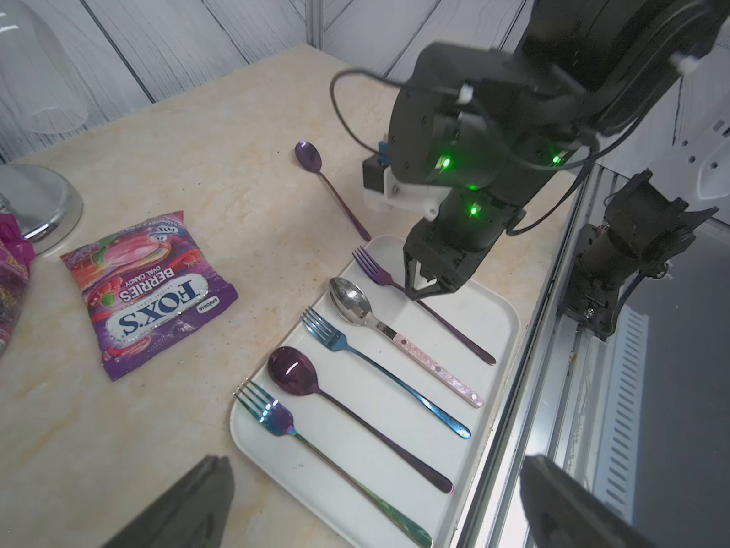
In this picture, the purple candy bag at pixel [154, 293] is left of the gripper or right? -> left
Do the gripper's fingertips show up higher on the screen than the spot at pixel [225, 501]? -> yes
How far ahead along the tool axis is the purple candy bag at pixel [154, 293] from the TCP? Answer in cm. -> about 20.5 centimeters
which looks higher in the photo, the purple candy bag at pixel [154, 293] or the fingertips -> the purple candy bag at pixel [154, 293]
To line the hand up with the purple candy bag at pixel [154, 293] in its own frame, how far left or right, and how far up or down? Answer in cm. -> 20.6 centimeters to the left, 5.8 centimeters down
